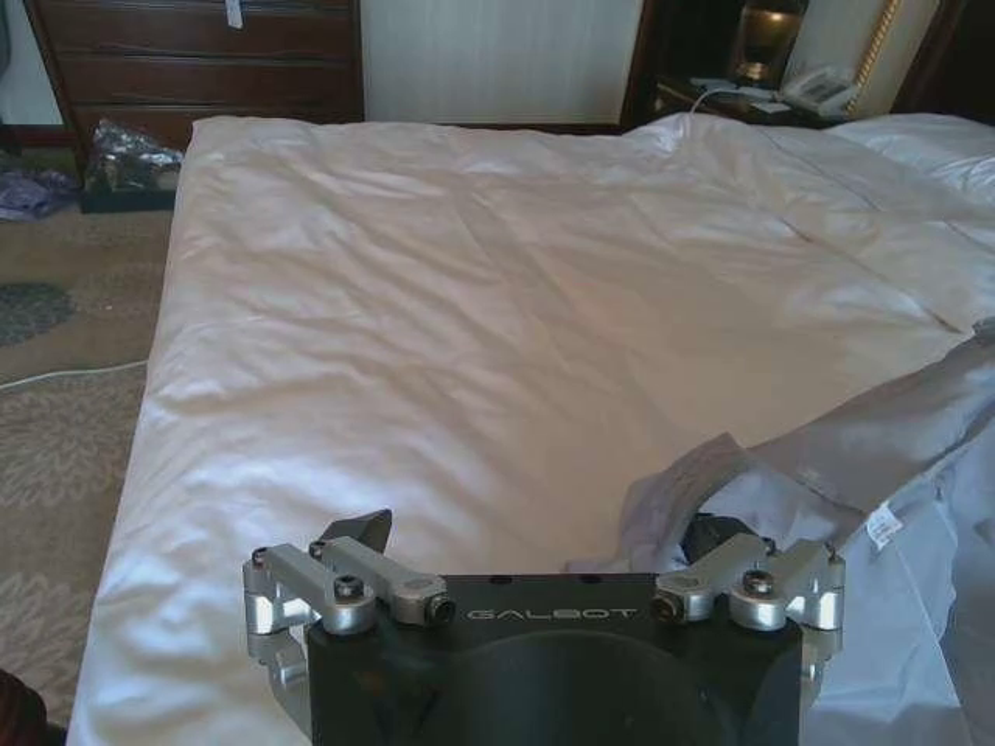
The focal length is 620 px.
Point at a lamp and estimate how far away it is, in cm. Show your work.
Position in the image: (768, 22)
Edges: (737, 33), (792, 46)
Apparent size = √((792 - 737)² + (46 - 33)²) = 57 px
Actual size ≈ 20.9 cm
Depth = focal length × actual size / apparent size = 620 × 20.9 / 57 = 227.3 cm
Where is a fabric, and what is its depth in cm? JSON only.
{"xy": [460, 330], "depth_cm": 74.3}
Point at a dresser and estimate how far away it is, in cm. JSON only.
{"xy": [153, 66], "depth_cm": 235.1}
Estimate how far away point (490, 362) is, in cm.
69.3
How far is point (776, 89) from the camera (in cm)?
226.2
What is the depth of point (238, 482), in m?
0.52
